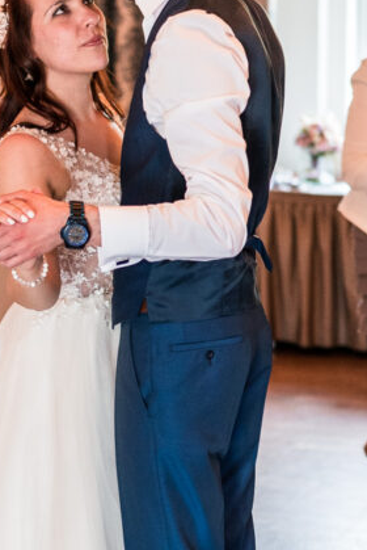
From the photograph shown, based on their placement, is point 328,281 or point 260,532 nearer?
point 260,532

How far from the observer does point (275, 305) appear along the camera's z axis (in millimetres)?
6390

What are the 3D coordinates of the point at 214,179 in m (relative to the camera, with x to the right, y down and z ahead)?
(0.04, -0.13, 1.99)

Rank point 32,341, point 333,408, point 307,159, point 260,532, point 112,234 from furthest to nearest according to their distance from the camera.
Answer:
point 307,159
point 333,408
point 260,532
point 32,341
point 112,234

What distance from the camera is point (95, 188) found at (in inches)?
93.8

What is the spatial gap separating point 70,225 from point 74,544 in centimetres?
58

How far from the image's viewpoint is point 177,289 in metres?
2.14

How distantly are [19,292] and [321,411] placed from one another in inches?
127

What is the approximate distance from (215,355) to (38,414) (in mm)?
341

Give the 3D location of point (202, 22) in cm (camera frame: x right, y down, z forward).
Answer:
(3, -36, 203)

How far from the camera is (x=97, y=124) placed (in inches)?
98.3

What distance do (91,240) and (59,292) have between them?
38 centimetres

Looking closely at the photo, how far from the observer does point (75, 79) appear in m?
2.43

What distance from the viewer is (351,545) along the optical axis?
396 cm

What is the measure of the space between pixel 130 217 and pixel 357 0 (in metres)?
5.84

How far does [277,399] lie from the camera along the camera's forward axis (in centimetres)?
560

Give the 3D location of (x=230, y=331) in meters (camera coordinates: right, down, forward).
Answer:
(0.07, 0.09, 2.17)

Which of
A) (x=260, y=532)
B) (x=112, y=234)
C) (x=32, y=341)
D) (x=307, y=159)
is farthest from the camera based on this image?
(x=307, y=159)

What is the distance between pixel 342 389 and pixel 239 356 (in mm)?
3631

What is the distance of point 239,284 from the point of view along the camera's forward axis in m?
2.19

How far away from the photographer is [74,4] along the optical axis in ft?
7.74

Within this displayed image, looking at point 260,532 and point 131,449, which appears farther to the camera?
point 260,532

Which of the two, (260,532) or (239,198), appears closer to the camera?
(239,198)
